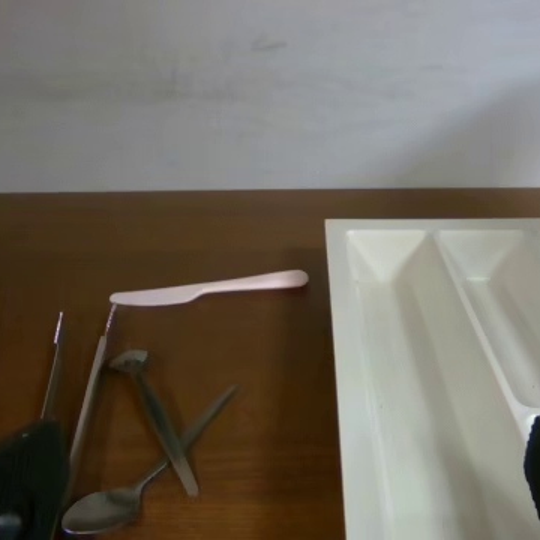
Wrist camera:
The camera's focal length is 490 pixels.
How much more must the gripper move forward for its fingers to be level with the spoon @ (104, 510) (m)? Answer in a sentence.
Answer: The axial distance from the jaws to the spoon @ (104, 510) is 0.105 m.
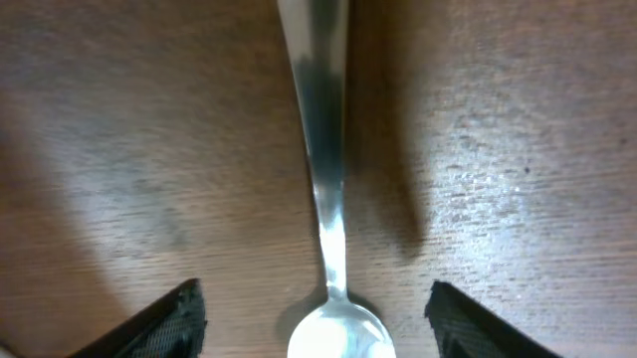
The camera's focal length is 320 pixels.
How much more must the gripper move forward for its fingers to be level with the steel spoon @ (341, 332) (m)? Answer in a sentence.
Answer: The axial distance from the jaws to the steel spoon @ (341, 332) is 0.009 m.
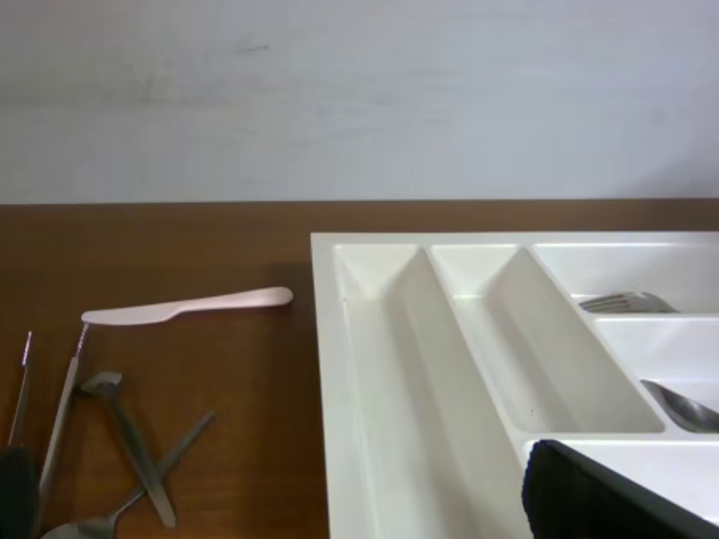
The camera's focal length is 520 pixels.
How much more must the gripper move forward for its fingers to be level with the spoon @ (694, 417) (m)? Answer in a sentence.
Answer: The axial distance from the jaws to the spoon @ (694, 417) is 0.182 m.
